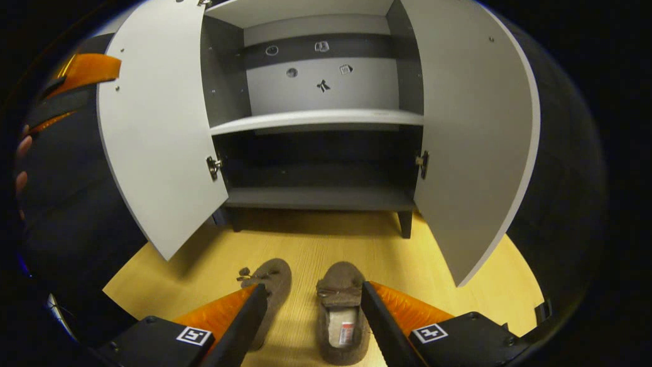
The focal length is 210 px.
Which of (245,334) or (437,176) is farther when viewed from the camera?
(437,176)

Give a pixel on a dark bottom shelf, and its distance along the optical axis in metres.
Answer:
(318, 197), 0.463 metres

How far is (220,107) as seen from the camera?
1.462ft

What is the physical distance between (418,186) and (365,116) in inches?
7.92

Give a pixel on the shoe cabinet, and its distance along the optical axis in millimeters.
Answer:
[315,118], 360 millimeters

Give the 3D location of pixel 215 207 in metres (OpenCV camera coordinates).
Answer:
(-0.258, 0.059, 0.416)

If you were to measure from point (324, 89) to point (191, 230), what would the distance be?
58.9 cm

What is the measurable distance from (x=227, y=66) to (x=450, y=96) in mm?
561

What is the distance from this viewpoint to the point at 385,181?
0.53 metres

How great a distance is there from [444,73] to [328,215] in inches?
20.34

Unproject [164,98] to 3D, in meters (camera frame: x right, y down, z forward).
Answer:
(-0.267, -0.174, 0.231)

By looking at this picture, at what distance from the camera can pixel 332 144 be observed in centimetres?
69.4

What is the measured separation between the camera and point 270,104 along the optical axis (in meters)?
0.63

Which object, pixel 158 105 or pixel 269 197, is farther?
pixel 269 197

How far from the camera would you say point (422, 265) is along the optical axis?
0.39m

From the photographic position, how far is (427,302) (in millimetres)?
293

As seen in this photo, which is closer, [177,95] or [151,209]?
[151,209]

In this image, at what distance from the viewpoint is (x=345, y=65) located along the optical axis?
0.55m

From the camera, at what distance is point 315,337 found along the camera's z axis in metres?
0.25
